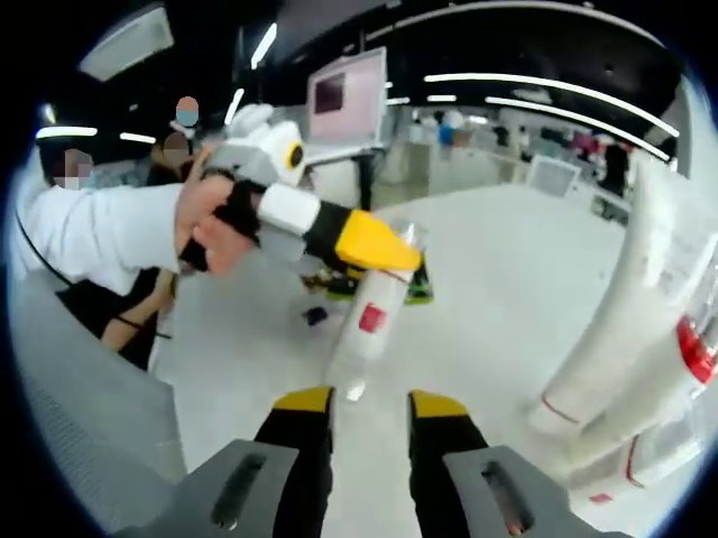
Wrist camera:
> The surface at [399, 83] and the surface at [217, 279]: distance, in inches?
approx 176.9 in
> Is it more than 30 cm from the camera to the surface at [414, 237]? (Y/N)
N.
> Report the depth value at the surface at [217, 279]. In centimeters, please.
It's about 30.1 cm away.
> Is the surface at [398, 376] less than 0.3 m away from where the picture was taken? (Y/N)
Y.
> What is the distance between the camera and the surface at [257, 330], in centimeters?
About 22.3 cm from the camera.
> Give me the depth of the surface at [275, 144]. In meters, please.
Roughly 0.143 m from the viewpoint.
